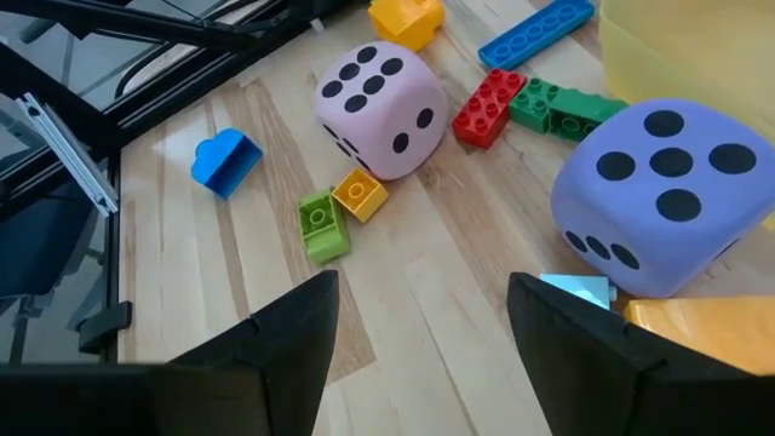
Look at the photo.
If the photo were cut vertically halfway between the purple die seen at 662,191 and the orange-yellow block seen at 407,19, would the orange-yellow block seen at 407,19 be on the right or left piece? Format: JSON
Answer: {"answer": "left"}
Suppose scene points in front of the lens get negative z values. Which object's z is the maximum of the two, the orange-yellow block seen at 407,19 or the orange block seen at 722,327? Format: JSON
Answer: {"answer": "the orange block"}
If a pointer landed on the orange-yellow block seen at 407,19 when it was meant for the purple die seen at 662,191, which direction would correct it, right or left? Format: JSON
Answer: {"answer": "right"}
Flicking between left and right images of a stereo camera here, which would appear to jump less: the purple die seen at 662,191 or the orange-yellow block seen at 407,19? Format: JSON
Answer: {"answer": "the orange-yellow block"}
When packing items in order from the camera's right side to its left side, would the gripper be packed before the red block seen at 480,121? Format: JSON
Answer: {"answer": "no"}
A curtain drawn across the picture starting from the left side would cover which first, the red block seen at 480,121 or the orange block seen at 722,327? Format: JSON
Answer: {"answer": "the red block"}
